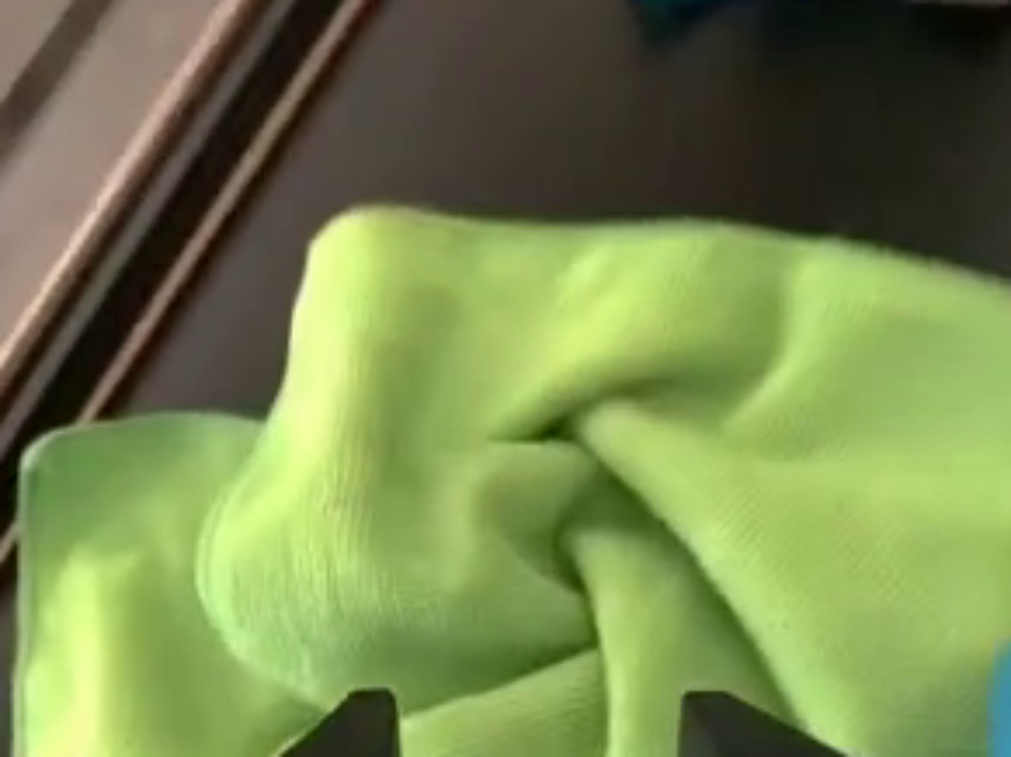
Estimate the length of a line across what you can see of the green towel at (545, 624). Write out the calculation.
True size ≈ 24.6 cm
Endpoints: (17, 604), (1010, 642)
Size in the image = √((1010 - 17)² + (642 - 604)²) = 994 px
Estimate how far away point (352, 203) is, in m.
0.319
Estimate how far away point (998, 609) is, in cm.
22.0
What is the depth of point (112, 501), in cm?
31.0
